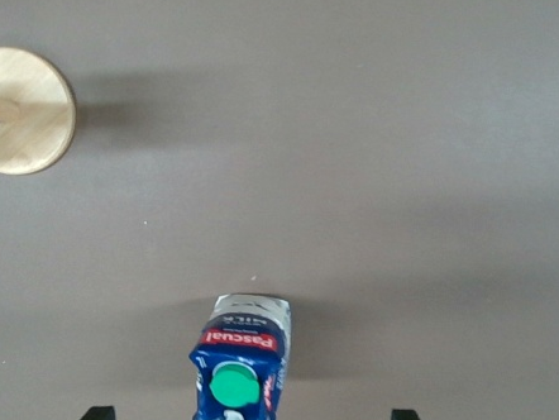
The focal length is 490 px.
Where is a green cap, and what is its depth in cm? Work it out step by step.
Pixel: (235, 387)
Edges: (211, 392), (256, 378)
Size in the image = sqrt((256 - 211)**2 + (392 - 378)**2) = 47 px
Actual size ~ 3.4 cm
Depth = focal length * actual size / size in the image = 490 * 3.4 / 47 = 35.4 cm
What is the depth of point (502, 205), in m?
0.524
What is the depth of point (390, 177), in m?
0.519
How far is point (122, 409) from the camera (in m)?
0.561
